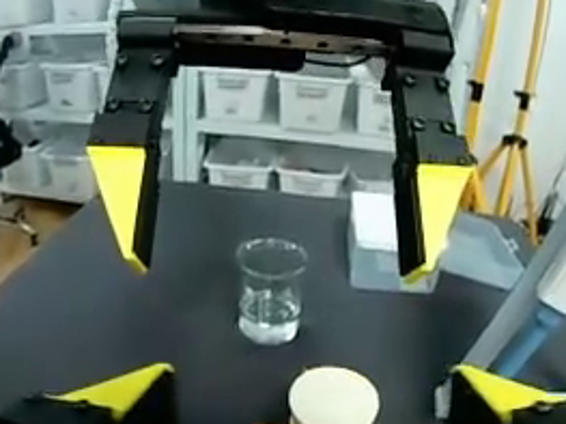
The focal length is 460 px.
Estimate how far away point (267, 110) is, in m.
1.926
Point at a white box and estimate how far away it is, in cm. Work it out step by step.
Position in the image: (235, 93)
Endpoints: (206, 93), (266, 97)
Apparent size = √((266 − 206)² + (97 − 93)²) = 60 px
True size ≈ 25.3 cm
Depth = focal length × true size / apparent size = 460 × 25.3 / 60 = 194.0 cm
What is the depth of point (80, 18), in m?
1.697
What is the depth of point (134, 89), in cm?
14.6
